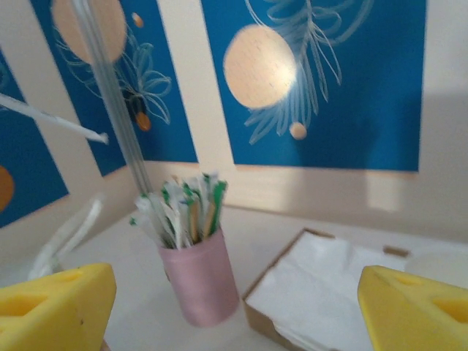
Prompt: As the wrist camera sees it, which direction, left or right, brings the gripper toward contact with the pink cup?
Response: left

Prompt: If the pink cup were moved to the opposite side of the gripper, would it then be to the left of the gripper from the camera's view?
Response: no

